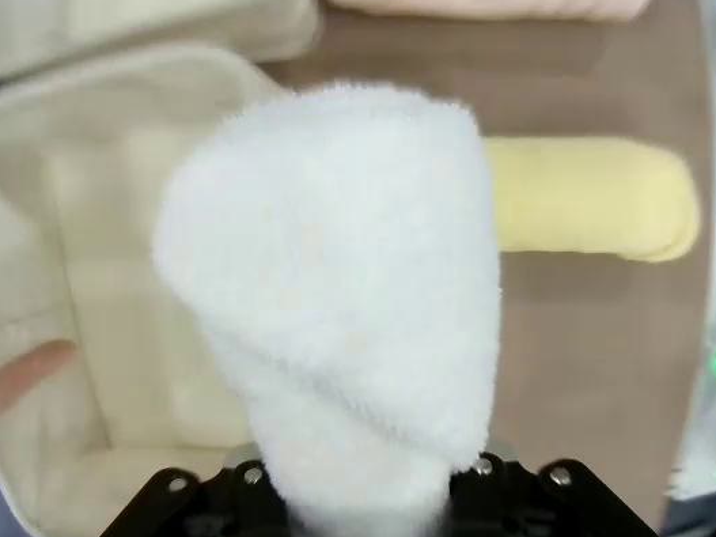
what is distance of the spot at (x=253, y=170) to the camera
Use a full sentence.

The distance between the camera and the spot at (x=253, y=170) comes out to 84 mm.

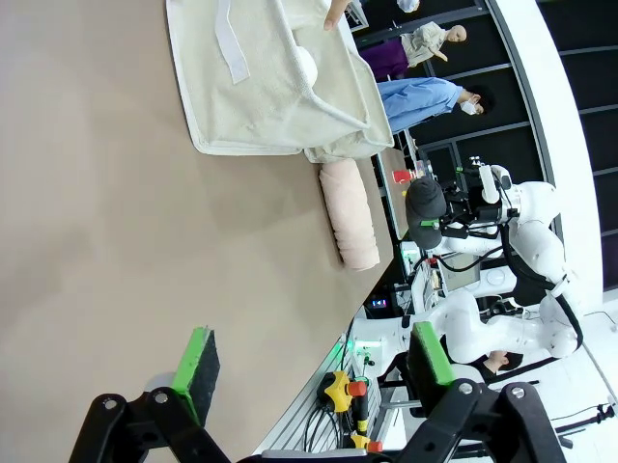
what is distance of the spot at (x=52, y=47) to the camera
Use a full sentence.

The distance between the camera and the spot at (x=52, y=47) comes out to 193 mm.

